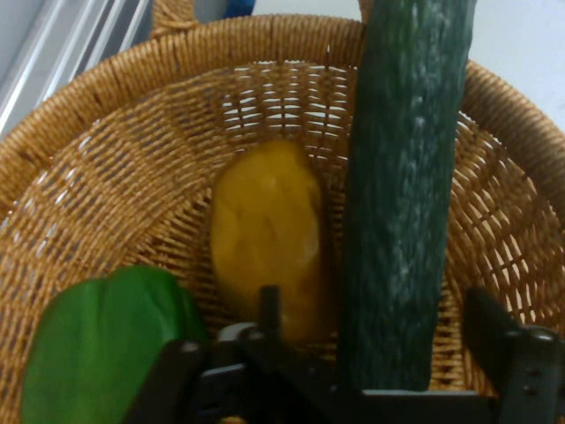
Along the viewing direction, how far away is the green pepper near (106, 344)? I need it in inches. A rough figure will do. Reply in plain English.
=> About 8 inches from the camera.
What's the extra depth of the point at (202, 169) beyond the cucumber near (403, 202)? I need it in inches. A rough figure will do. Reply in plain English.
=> by 4 inches
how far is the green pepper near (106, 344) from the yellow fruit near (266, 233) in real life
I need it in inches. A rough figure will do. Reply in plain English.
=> The distance is about 3 inches.
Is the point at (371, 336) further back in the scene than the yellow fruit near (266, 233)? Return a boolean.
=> False
